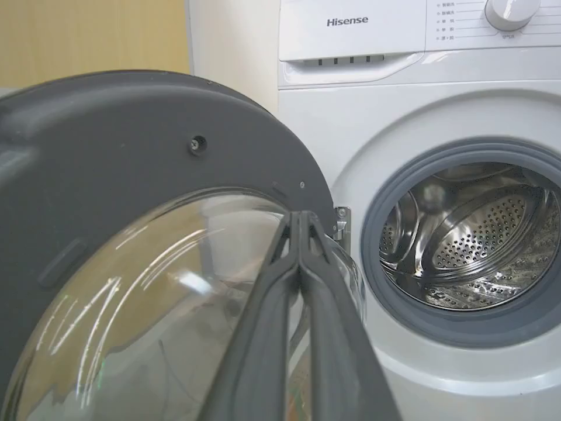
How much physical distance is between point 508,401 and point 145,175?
2.038 ft

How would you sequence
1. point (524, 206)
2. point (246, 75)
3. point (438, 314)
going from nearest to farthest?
point (438, 314) < point (524, 206) < point (246, 75)

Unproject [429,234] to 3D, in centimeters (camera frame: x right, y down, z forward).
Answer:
(42.0, 6.8, 77.9)

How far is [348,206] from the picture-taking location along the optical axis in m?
0.451

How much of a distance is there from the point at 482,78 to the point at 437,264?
566mm

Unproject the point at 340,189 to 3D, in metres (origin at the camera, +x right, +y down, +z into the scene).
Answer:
(0.094, -0.033, 0.447)

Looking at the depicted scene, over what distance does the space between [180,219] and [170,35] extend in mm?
957

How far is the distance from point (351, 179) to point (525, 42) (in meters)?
0.279

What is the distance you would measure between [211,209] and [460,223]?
2.361 ft

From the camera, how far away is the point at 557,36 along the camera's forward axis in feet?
0.972

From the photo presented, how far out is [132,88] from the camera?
0.623ft

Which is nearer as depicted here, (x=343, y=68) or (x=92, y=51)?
(x=343, y=68)

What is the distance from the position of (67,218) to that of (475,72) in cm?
44.3

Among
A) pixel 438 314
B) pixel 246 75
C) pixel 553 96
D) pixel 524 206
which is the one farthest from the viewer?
pixel 246 75

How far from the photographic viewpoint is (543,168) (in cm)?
34.0

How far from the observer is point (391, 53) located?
36.3cm

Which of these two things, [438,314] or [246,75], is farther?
[246,75]

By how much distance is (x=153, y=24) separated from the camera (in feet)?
2.864

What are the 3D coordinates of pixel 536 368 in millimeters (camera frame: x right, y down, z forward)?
(413, 257, 417)

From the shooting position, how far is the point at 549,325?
0.393 meters

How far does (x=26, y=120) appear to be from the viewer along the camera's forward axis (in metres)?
0.153

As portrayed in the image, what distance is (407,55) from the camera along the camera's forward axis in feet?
1.176

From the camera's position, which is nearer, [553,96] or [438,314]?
[553,96]
